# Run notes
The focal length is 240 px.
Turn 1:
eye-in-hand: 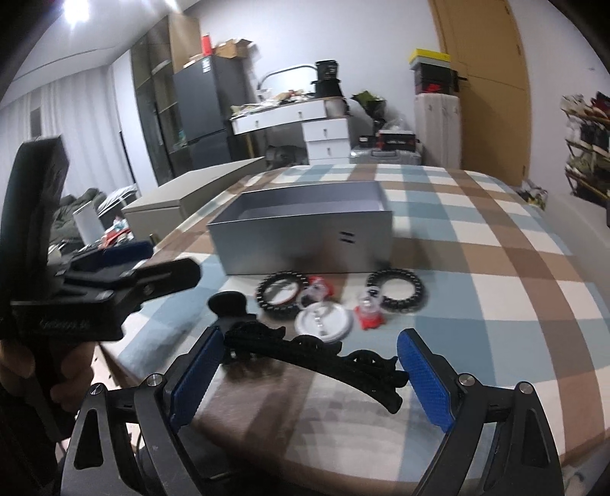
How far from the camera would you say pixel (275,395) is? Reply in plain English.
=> Its depth is about 13.7 centimetres.
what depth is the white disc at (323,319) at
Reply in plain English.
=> I'd estimate 18.5 centimetres.
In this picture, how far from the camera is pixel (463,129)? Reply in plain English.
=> I'd estimate 150.7 centimetres.
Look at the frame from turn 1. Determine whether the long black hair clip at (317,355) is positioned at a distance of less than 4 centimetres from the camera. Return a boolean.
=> False
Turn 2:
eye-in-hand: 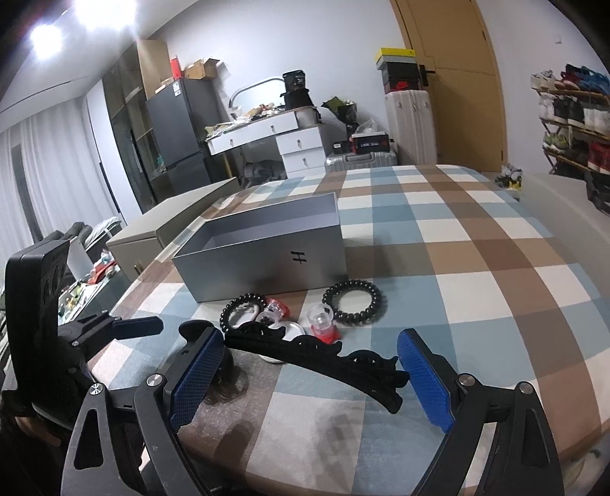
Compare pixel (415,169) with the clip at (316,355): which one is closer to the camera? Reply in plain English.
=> Going with the clip at (316,355).
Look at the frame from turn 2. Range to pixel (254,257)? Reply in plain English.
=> 22.0 centimetres, roughly.
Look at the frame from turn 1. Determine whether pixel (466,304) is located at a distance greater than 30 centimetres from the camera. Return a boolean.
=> False
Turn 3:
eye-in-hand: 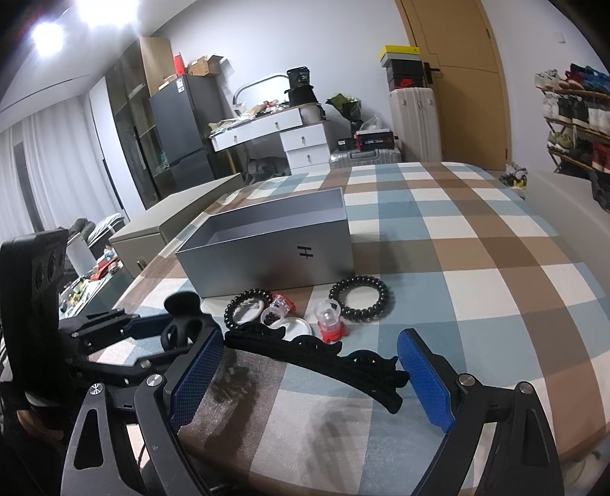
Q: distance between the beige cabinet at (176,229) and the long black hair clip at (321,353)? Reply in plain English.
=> That's roughly 52.3 centimetres.
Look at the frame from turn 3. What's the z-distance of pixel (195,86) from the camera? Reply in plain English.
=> Approximately 147.4 centimetres.
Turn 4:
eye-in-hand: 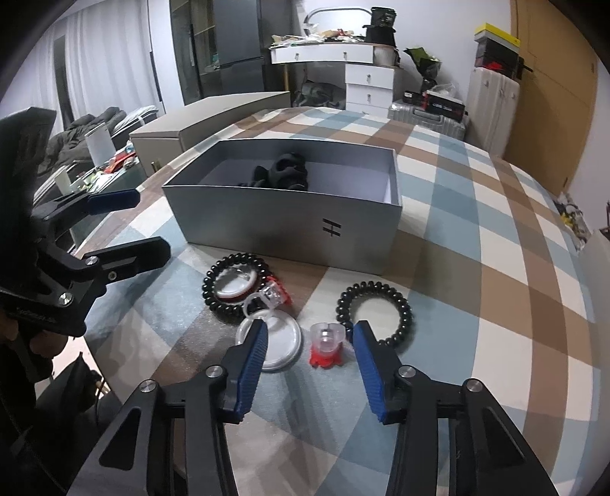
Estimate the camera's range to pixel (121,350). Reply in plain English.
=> Somewhere near 13.1 centimetres.
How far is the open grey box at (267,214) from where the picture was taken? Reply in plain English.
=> Estimated at 15.7 centimetres.
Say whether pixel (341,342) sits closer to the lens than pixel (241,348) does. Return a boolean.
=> False
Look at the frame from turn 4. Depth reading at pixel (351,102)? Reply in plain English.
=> Somewhere near 140.0 centimetres.
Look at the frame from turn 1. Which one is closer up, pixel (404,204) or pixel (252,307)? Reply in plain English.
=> That's pixel (252,307).
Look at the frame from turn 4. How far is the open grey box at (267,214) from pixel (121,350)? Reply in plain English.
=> About 16.1 centimetres apart.
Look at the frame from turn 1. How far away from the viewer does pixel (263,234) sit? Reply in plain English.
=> Around 22.0 centimetres.
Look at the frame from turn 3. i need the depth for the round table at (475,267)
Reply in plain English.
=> Somewhere near 19.8 centimetres.
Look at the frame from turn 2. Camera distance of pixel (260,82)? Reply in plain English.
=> I'd say 164.8 centimetres.
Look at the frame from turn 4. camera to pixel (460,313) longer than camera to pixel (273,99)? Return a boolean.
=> False
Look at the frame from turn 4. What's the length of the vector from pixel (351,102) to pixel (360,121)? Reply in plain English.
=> 128.3 centimetres or so.
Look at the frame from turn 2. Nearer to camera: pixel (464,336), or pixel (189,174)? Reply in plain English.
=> pixel (464,336)
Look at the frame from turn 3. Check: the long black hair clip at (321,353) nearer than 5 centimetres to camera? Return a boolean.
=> False
